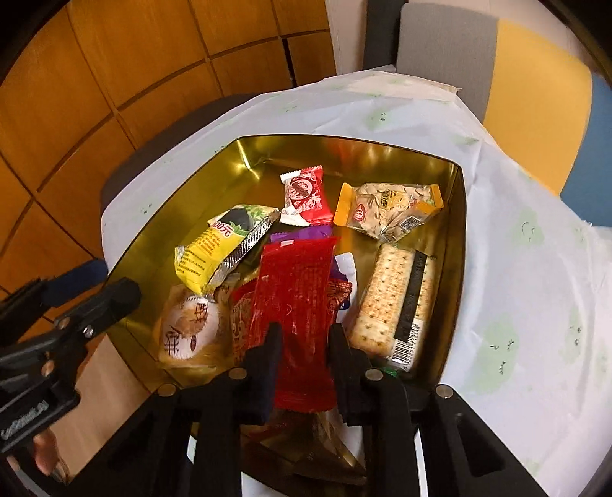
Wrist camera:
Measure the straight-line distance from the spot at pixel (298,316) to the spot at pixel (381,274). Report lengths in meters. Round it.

0.07 meters or so.

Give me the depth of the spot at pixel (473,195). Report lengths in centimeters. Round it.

Estimated at 21 centimeters.

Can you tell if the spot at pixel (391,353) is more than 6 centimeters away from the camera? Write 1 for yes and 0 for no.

1

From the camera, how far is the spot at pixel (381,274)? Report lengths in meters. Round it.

I'd say 0.16 meters.

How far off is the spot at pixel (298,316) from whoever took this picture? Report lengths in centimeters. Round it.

It's about 13 centimeters away.

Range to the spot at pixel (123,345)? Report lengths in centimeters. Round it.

About 15 centimeters.

